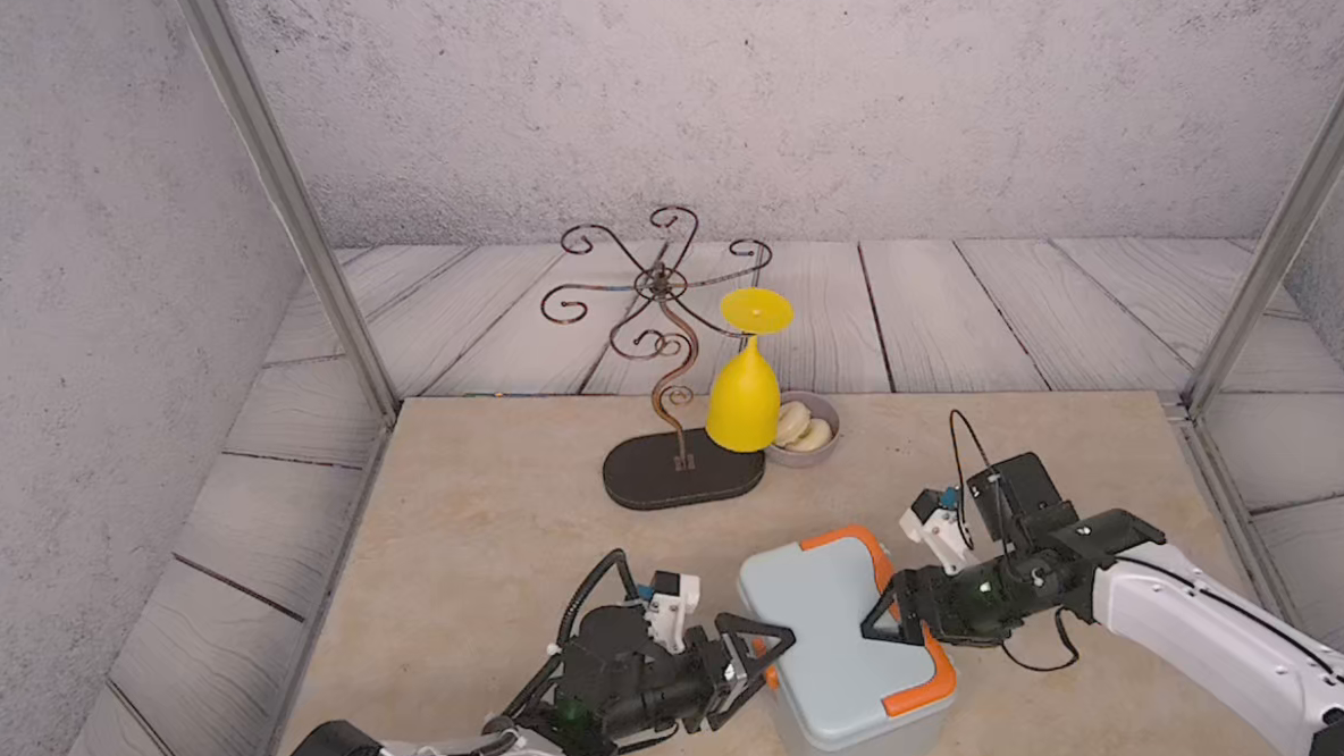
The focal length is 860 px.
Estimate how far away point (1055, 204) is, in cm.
104.3
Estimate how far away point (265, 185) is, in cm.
97.2
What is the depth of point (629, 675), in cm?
70.1
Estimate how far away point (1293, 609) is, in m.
1.067
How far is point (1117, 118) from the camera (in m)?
0.959
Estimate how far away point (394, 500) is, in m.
1.138
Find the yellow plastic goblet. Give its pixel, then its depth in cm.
(740, 410), 92.9 cm
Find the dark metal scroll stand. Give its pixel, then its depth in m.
(681, 469), 1.134 m
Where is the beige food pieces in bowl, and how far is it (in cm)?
(799, 429), 111.5 cm
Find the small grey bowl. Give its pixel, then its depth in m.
(821, 409), 1.141 m
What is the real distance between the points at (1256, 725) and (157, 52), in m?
1.049
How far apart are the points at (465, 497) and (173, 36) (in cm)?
58.0
